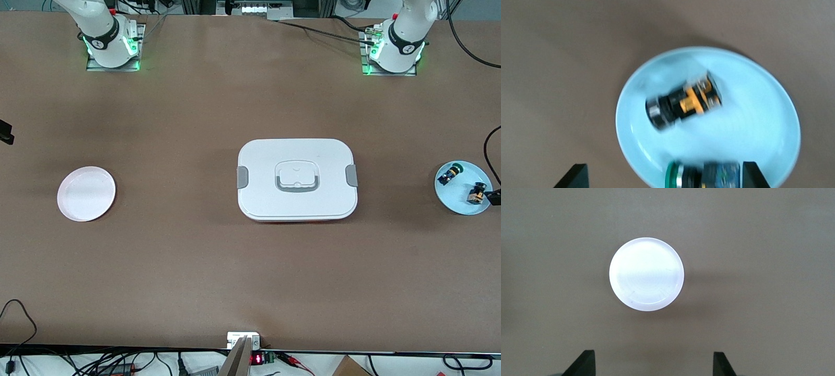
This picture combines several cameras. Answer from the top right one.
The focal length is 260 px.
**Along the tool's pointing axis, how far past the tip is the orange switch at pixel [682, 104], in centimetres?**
The approach depth from the fingertips to the orange switch at pixel [682, 104] is about 7.0 centimetres.

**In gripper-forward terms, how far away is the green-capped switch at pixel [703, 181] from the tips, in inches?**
Projected onto the approach axis, the distance from the fingertips to the green-capped switch at pixel [703, 181] comes to 3.9 inches.

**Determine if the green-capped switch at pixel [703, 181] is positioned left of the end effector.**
No.

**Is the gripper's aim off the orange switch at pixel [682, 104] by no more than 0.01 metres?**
No.

